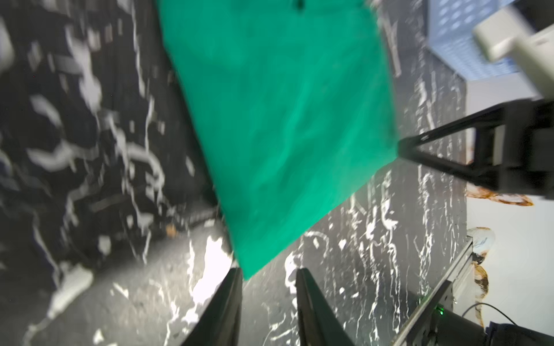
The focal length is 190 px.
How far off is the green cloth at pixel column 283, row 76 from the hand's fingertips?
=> 4.8 inches
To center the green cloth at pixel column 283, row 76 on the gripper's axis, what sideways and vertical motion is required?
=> 0.3 inches right / 3.2 inches up
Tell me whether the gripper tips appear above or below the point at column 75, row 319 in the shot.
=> above
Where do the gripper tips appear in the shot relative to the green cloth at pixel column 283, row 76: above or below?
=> below
